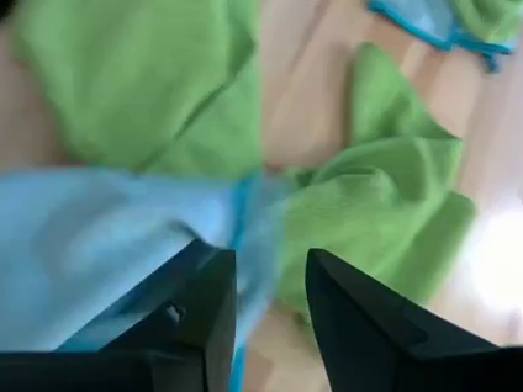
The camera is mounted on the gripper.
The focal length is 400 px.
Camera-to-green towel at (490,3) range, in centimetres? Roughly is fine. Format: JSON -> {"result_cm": 38}
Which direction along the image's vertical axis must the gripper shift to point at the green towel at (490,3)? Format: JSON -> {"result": "up"}
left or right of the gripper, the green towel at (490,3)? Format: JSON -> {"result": "right"}
